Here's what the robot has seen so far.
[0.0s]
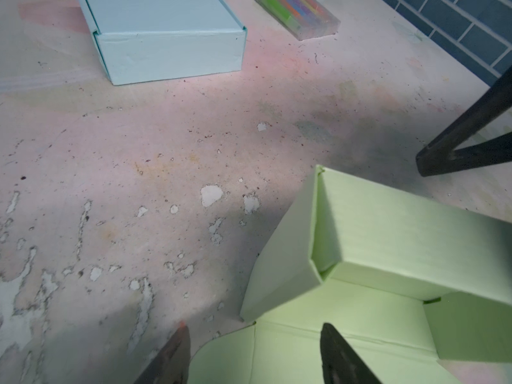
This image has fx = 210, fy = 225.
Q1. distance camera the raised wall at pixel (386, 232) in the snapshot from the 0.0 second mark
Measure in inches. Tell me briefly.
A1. Roughly 2.8 inches.

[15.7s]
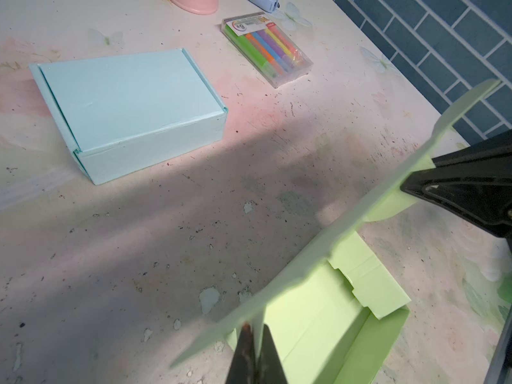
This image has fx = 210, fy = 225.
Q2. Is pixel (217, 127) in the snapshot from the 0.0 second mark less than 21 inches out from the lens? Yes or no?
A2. yes

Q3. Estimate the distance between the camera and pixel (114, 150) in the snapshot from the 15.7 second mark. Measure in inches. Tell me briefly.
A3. 7.8 inches or so.

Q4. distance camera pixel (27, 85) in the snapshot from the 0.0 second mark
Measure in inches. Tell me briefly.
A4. Looks like 8.0 inches.

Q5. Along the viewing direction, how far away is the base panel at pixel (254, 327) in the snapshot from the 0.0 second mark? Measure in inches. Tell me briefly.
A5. About 5.5 inches.

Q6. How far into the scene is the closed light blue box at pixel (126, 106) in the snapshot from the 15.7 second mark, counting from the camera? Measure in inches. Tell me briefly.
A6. Looks like 8.5 inches.

